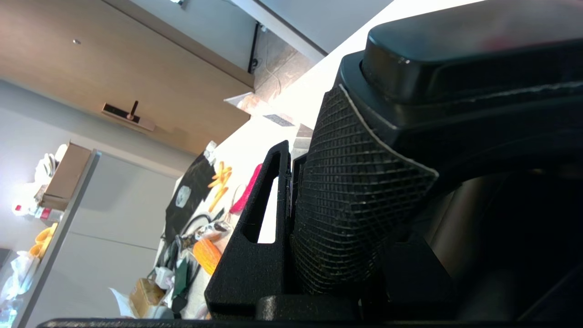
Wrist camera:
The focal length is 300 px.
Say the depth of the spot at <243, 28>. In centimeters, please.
363.4 cm.

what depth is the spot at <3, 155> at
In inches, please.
67.9 in.

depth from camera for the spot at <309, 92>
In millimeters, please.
612 mm.

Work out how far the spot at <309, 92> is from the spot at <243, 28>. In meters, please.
3.475 m.

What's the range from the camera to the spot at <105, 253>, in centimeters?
167.3 cm.

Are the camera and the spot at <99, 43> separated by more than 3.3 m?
Nope.

